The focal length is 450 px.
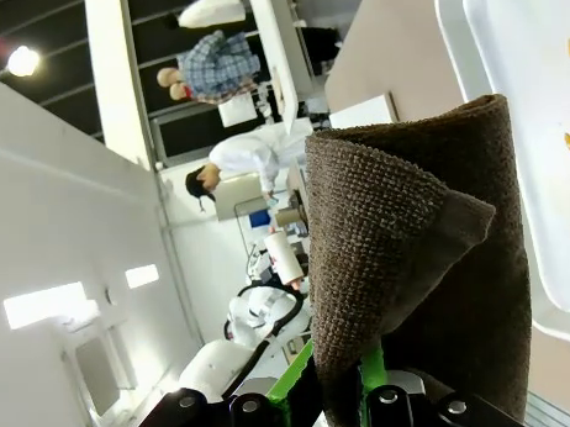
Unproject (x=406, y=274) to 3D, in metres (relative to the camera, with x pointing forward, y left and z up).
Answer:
(0.111, -0.031, -0.016)

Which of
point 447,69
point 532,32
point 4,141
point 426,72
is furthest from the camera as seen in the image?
point 4,141

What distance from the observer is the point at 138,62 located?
607.9 cm

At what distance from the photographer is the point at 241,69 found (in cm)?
398.9

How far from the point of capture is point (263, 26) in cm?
207.1

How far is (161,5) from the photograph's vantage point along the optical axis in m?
6.102

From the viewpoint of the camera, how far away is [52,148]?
3.285 meters

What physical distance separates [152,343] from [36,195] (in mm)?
1967

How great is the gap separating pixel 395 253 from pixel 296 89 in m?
1.832

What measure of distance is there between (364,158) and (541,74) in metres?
0.294

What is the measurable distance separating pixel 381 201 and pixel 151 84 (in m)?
6.518

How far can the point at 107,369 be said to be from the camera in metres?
3.084

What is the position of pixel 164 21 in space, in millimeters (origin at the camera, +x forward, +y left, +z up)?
(6103, 1826, 2823)

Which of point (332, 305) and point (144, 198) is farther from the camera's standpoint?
point (144, 198)

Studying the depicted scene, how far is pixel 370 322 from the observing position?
0.372 ft

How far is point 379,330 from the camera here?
11.6 cm

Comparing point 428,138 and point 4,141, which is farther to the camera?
point 4,141

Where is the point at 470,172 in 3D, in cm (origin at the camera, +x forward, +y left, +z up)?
(12.1, -5.3, 1.2)

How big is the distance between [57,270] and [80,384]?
2.627 feet

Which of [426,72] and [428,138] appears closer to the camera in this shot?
[428,138]

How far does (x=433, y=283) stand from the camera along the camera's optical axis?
0.114 meters

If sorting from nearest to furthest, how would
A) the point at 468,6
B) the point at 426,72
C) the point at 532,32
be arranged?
1. the point at 532,32
2. the point at 468,6
3. the point at 426,72

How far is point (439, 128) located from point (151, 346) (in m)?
4.414
